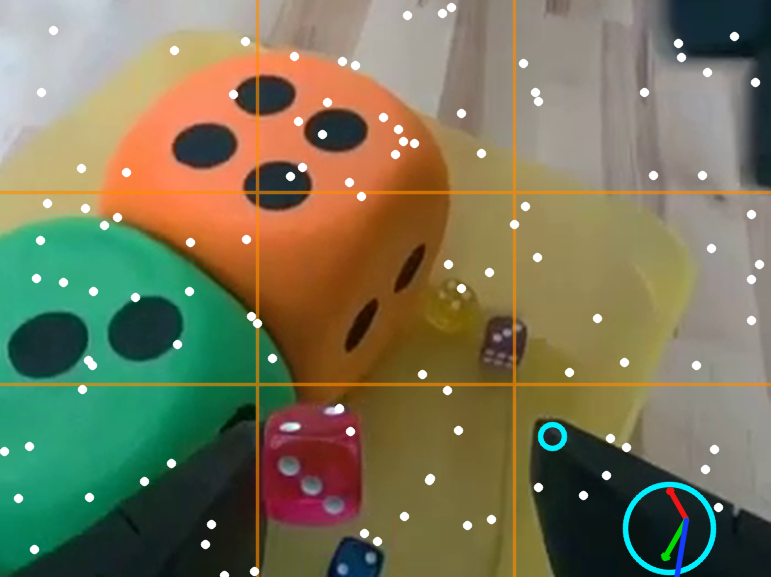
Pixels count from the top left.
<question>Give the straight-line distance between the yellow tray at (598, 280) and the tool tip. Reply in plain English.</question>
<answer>About 18.5 cm from the yellow tray at (598, 280).</answer>
